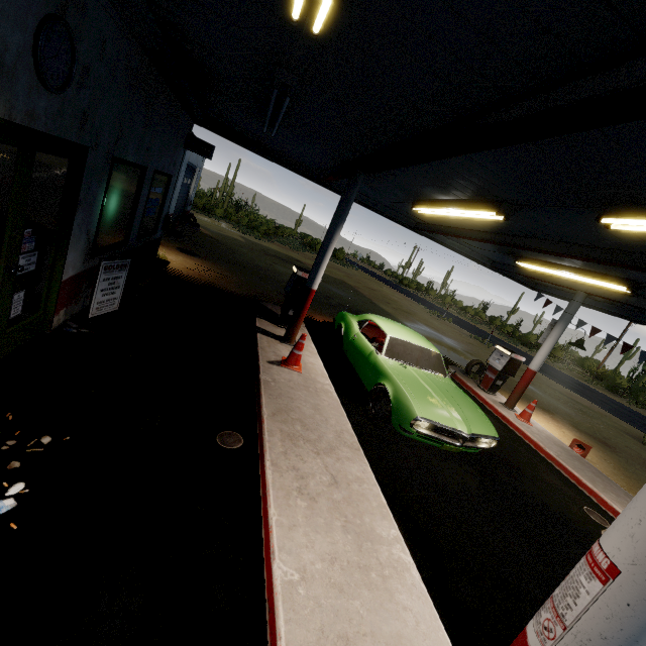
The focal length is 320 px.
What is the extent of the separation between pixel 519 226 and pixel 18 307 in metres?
7.85

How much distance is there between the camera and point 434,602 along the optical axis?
10.2 feet

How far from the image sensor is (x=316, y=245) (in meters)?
48.6

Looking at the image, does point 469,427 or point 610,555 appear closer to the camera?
point 610,555

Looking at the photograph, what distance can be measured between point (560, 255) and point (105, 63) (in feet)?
24.7

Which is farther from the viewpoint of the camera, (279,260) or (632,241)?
(279,260)

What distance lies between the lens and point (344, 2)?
2375 millimetres

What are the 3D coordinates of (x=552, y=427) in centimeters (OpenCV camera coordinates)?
(743, 338, 1045)

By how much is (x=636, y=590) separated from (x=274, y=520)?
2.60 m

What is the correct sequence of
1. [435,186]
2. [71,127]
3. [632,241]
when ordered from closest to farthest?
[71,127], [632,241], [435,186]

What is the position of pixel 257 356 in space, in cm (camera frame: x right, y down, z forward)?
(-123, 64, 612)

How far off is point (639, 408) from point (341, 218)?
99.3 ft

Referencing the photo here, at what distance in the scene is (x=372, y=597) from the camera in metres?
2.71

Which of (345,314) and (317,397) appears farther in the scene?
(345,314)

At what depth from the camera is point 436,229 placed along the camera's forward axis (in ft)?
31.9

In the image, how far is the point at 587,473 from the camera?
7.46 m

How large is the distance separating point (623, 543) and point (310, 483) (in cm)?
291

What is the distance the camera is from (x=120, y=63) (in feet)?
13.1

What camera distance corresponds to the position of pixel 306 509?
3266 millimetres

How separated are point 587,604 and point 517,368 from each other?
10423mm

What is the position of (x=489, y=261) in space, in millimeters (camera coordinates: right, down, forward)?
(6245, -2297, 12148)

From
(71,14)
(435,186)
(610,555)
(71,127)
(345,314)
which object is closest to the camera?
(610,555)

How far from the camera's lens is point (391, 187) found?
7.55m
